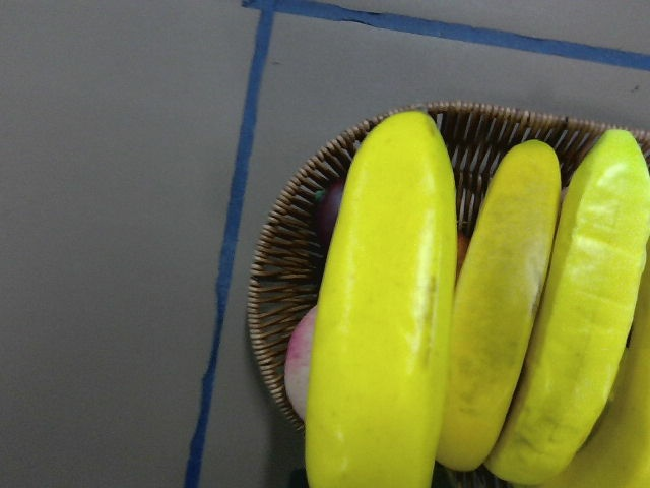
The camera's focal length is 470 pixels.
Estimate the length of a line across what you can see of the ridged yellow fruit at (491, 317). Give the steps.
Actual size ≈ 17.5 cm
Edges: (452, 468), (537, 141)
Size in the image = √((537 − 452)² + (468 − 141)²) = 338 px
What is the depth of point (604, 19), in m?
0.298
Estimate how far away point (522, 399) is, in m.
0.210
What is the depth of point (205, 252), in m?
0.320
